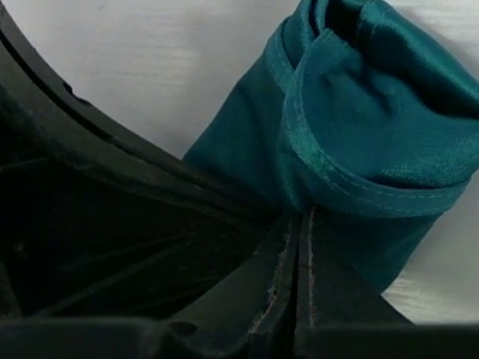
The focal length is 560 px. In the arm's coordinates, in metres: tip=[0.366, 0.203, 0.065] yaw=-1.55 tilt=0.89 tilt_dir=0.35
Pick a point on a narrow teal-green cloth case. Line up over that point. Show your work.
Narrow teal-green cloth case: at (356, 119)
Going straight down, the gripper lands at: (351, 204)
Offset right in the image ≈ 0.012 m
Offset up in the image ≈ 0.027 m
Image right, in the arm's axes = (cos(yaw), sin(yaw)) = (cos(-1.55), sin(-1.55)) = (0.021, -1.000)
Image up, in the arm's axes = (-sin(yaw), cos(yaw)) = (1.000, 0.021)
Move = offset right * image right + offset up * image up = 0.012 * (0.021, -1.000) + 0.027 * (1.000, 0.021) = (0.027, -0.011) m
Target = tip + move = (0.366, 0.203) + (0.027, -0.011) = (0.393, 0.192) m
Distance to move = sqrt(0.027^2 + (-0.011)^2) = 0.029 m
Lined up to begin with (within 0.02 m)? 0.029 >= 0.02, so no
